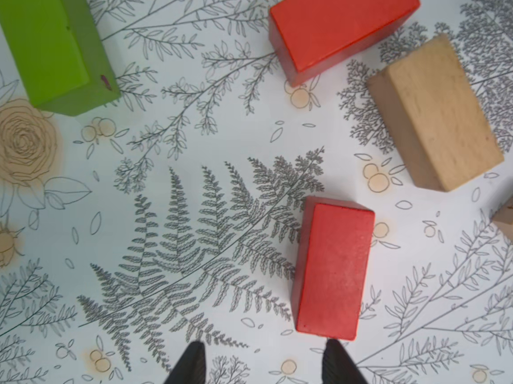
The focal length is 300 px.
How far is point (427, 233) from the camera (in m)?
0.163
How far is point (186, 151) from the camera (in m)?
0.162
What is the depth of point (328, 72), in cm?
15.8
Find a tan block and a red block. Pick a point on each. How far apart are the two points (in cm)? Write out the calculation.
Tan block: pixel (425, 99), depth ~ 13.0 cm
Red block: pixel (354, 6), depth ~ 12.9 cm
Difference across the image ~ 4.9 cm
Depth difference = 13.0 - 12.9 = 0.1 cm
Distance = sqrt(difference across the image**2 + depth difference**2) = sqrt(4.9**2 + 0.1**2) = 4.9 cm
